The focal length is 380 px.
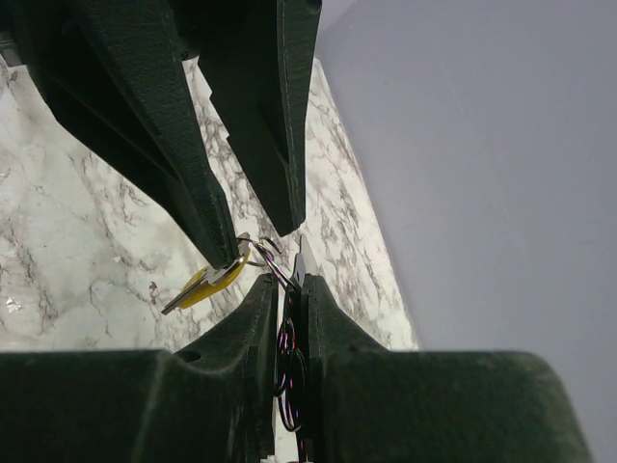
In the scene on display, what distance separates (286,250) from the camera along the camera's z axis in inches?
22.52

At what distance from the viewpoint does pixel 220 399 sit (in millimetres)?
47

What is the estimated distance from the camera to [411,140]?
757 millimetres

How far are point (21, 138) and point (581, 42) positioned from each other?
747mm

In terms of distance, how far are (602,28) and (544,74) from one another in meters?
0.09

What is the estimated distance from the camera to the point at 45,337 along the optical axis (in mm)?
321

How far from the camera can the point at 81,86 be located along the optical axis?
106mm

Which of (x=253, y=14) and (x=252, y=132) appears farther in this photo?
(x=252, y=132)

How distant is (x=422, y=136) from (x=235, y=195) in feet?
1.33

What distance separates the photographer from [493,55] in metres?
0.65

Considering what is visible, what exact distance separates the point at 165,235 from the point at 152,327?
0.11 m

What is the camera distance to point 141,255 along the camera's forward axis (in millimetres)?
409

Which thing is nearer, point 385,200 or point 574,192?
point 574,192

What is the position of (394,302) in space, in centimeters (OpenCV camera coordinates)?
(16.0, 13.1, 72.9)

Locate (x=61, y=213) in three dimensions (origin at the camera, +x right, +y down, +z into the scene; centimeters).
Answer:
(-24.5, -2.0, 36.6)

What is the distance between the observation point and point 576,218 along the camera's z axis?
569 millimetres

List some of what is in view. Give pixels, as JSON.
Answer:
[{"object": "key", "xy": [207, 283]}]

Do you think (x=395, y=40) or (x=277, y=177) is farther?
(x=395, y=40)
